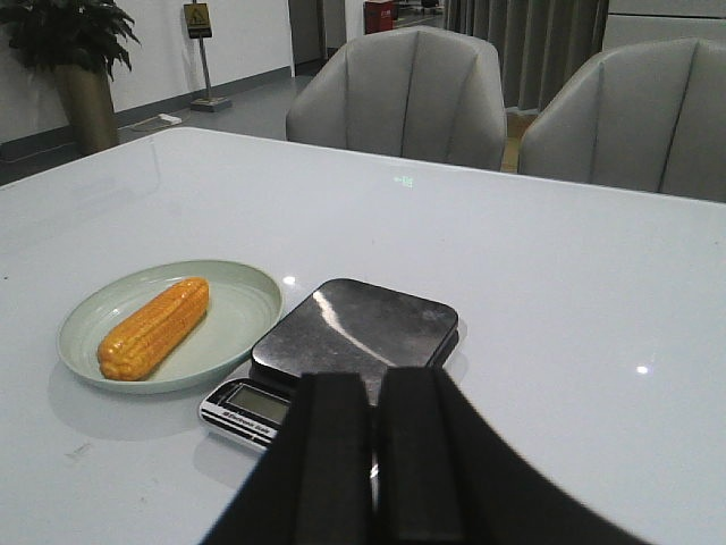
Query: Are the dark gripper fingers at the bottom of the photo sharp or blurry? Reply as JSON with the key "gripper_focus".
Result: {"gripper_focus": "blurry"}
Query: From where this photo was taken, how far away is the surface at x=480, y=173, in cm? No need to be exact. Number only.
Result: 89
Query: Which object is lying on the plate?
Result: An orange-yellow object shaped like an ear of corn is lying on the plate.
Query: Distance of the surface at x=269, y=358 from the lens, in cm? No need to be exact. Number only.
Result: 43
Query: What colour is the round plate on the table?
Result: Pale green
